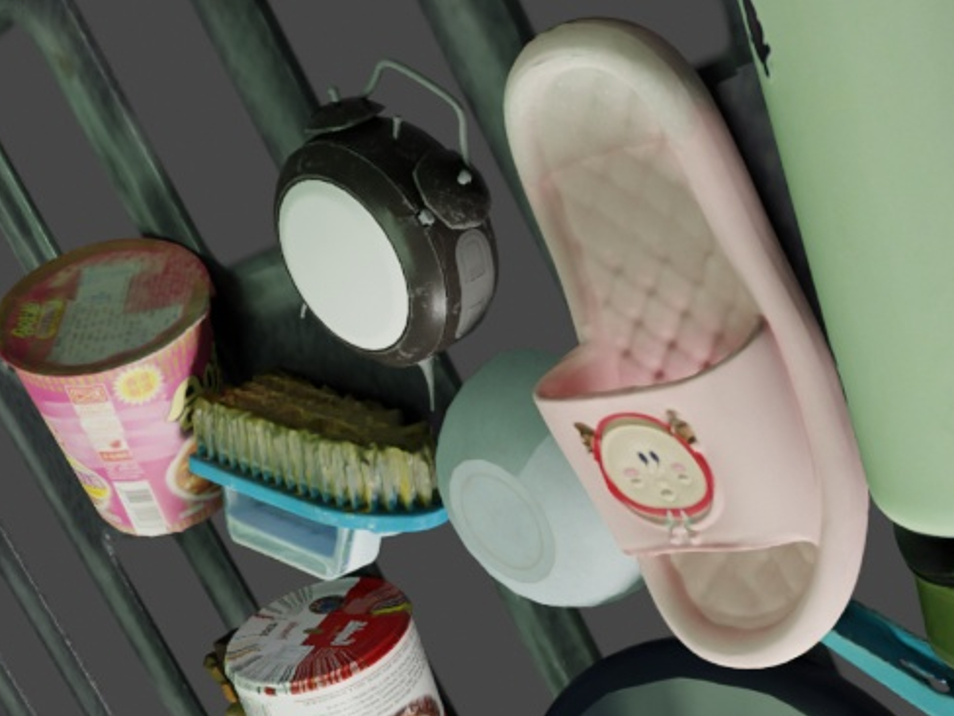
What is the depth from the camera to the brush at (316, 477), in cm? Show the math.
Edges: (192, 470), (435, 470)
Actual size parallel to the image plane ~ 10.2 cm
Size in pixels = 435 - 192 = 243 px
Focal length ~ 1790 px
Distance = focal length * actual size / size in pixels = 1790 * 10.2 / 243 = 75.1 cm
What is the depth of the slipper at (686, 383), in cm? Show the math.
Edges: (531, 39), (813, 649)
Actual size parallel to the image plane ~ 21.6 cm
Size in pixels = sqrt((813 - 531)**2 + (649 - 39)**2) = 672 px
Distance = focal length * actual size / size in pixels = 1790 * 21.6 / 672 = 57.5 cm
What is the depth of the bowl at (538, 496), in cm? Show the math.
Edges: (492, 358), (600, 606)
Actual size parallel to the image plane ~ 10.2 cm
Size in pixels = sqrt((600 - 492)**2 + (606 - 358)**2) = 270 px
Distance = focal length * actual size / size in pixels = 1790 * 10.2 / 270 = 67.6 cm
